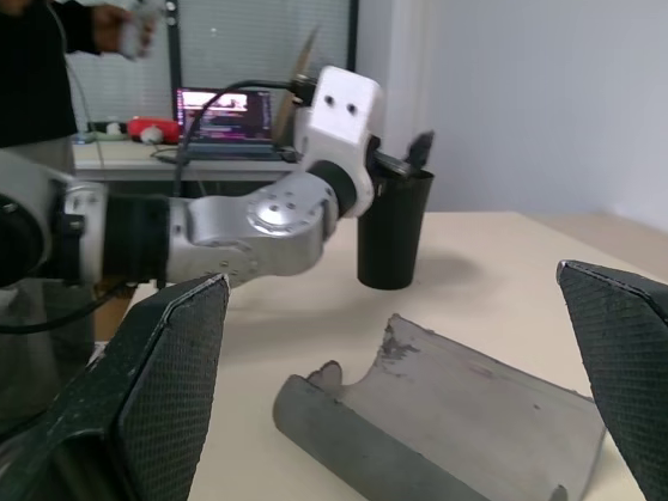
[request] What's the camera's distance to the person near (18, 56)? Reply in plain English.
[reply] The z-distance from the camera to the person near (18, 56) is 92.0 cm.
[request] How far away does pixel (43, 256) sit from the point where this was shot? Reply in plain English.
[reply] The range from the camera to pixel (43, 256) is 28.4 cm.
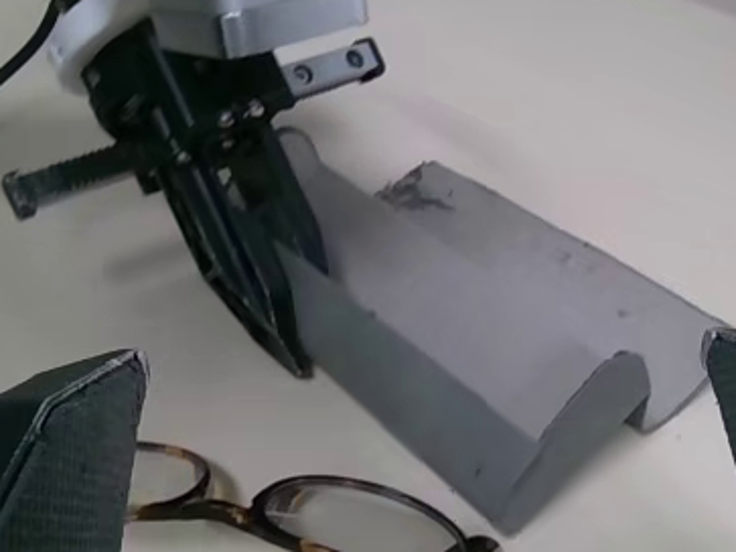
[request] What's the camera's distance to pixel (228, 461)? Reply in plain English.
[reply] The z-distance from the camera to pixel (228, 461) is 21.9 cm.
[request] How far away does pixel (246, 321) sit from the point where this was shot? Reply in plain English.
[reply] The range from the camera to pixel (246, 321) is 25.5 cm.
